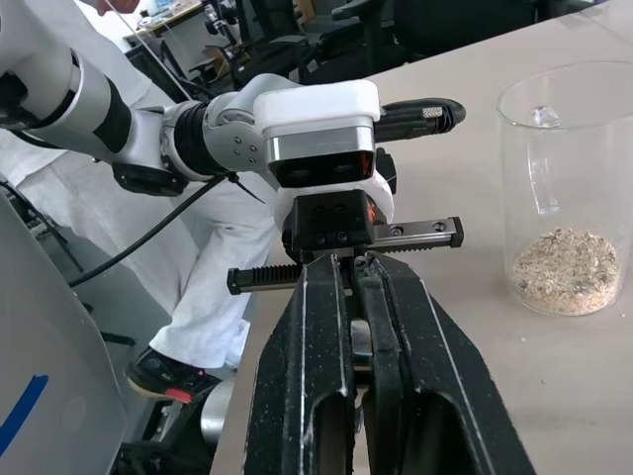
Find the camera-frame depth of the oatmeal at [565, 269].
roughly 20.8 cm
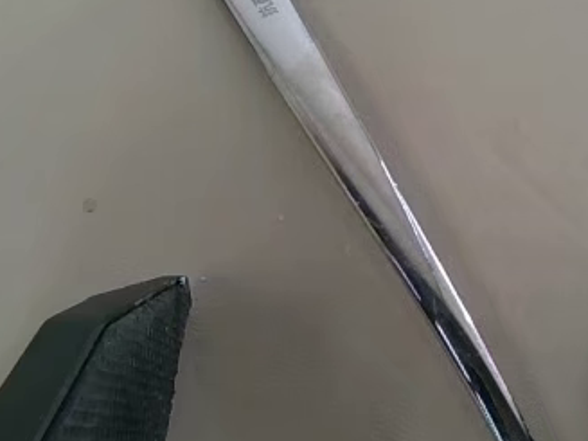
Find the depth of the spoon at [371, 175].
roughly 10.6 cm
